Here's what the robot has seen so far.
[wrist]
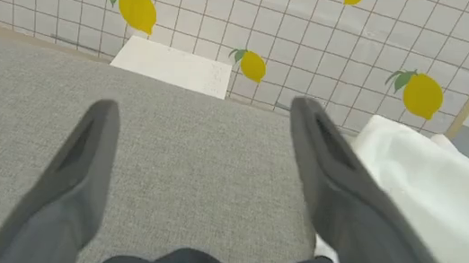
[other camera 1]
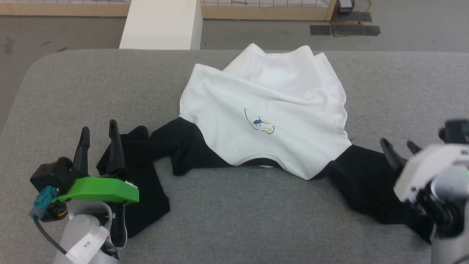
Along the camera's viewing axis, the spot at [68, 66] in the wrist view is 15.1 inches out.
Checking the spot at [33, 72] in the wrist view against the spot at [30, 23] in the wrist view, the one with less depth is the spot at [33, 72] in the wrist view.
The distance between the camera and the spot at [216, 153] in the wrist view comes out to 13.0 inches.
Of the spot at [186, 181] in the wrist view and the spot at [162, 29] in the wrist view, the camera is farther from the spot at [162, 29] in the wrist view.
